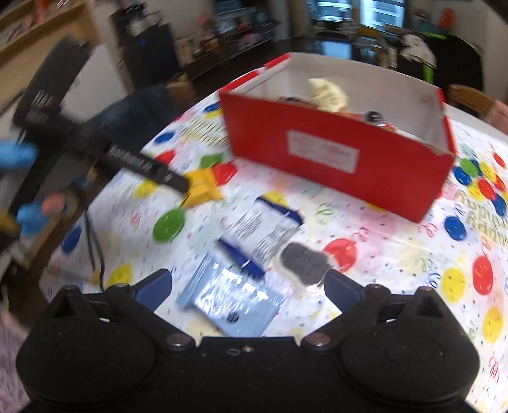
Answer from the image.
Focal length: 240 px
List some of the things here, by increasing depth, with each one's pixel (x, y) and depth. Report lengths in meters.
1. red cardboard box: [402, 173], 0.200 m
2. light blue snack packet: [239, 306], 0.202 m
3. white and blue packet: [252, 242], 0.235 m
4. black cabinet: [150, 59], 1.721 m

